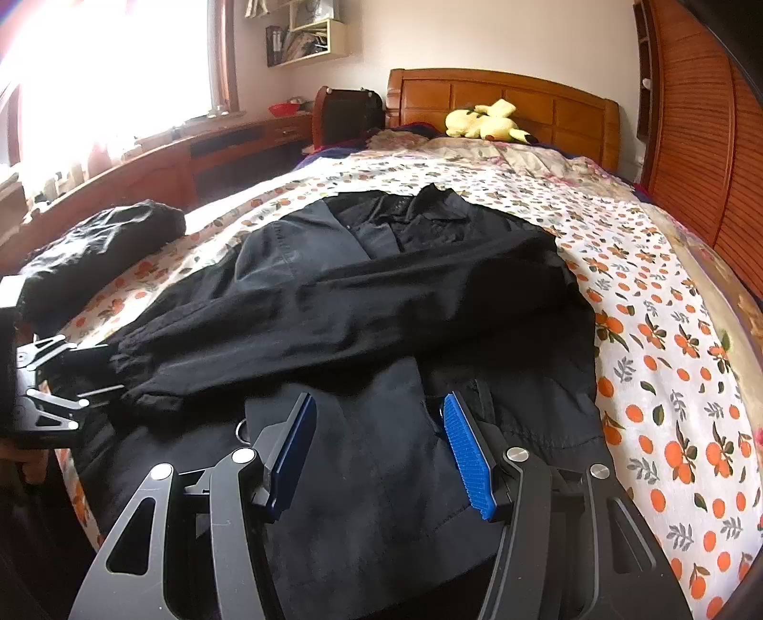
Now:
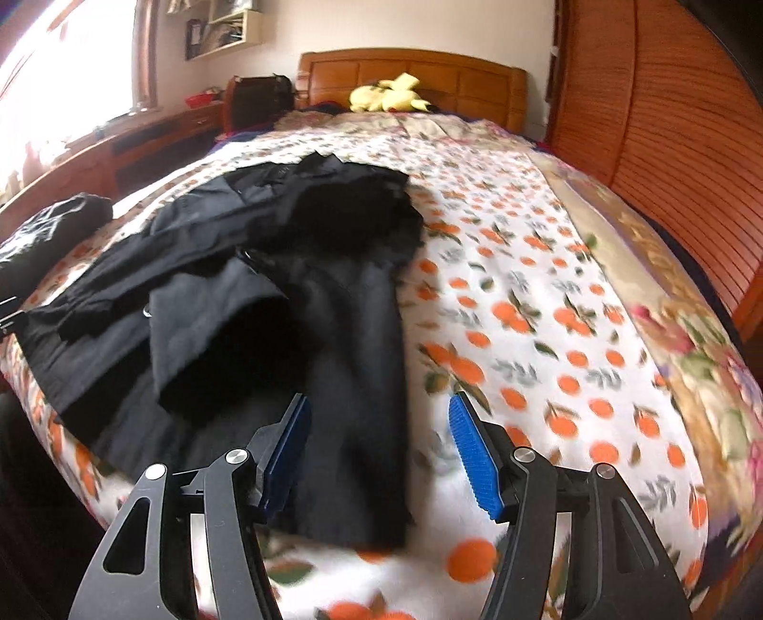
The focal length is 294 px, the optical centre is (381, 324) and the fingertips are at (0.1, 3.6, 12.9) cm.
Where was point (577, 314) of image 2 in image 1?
[722, 448]
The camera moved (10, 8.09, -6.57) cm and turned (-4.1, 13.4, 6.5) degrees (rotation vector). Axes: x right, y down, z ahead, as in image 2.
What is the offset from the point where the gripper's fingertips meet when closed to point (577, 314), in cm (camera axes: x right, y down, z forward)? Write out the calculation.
Same point in image 1: (722, 448)
Lens distortion: too large to triangulate
Depth ≈ 24.5 cm
Right of the camera ≈ 19.5 cm
Down from the camera ≈ -1.0 cm
From the fingertips = (right, down, depth) − fingertips = (19.5, -1.0, 24.5) − (0.1, 3.6, 12.9) = (19.4, -4.6, 11.6) cm
Between the fingers? no
